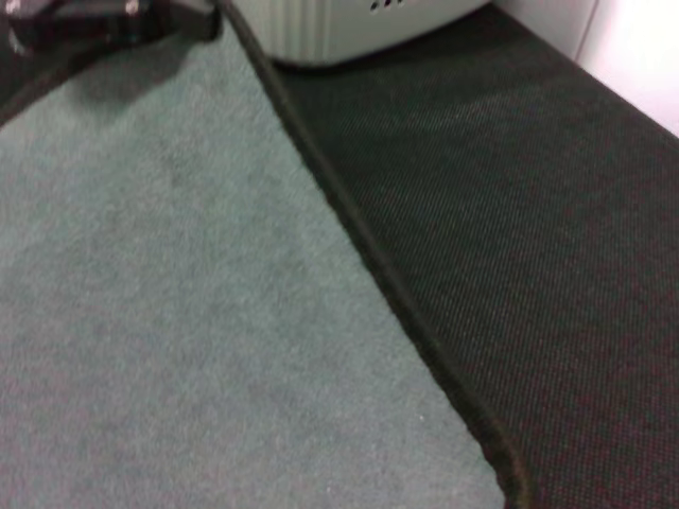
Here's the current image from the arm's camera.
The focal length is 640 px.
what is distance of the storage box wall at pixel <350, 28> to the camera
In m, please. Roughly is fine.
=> 0.38 m.
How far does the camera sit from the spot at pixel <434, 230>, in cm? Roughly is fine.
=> 31 cm.
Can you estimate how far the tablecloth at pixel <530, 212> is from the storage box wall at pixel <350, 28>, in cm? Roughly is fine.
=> 15 cm.
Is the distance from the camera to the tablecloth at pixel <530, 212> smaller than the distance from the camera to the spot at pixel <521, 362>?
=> No.
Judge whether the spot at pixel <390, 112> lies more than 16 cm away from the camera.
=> Yes.
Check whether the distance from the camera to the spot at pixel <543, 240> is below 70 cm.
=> Yes.
